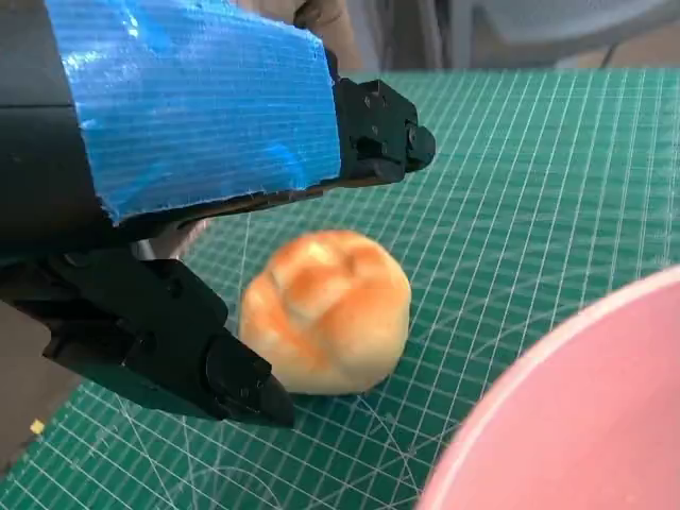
Input: Pixel (282, 31) or the round golden bread roll at (324, 310): which one is nearer the camera?
Output: Pixel (282, 31)
Input: I wonder if pixel (594, 384) is further away from the camera than pixel (81, 444). (yes/no)
Output: No
Input: whether pixel (592, 362) is farther from the viewer than pixel (239, 228)
(yes/no)
Output: No
Input: How far from the camera would you say pixel (216, 477) is? Measure in centimeters.
Output: Roughly 17.9 cm
Input: Say the depth of pixel (510, 356). Measure in centimeters.
Output: Roughly 17.8 cm
Input: How far is pixel (239, 228) from the round golden bread roll at (324, 310)? Measure in centimeters.
Output: Roughly 13.7 cm
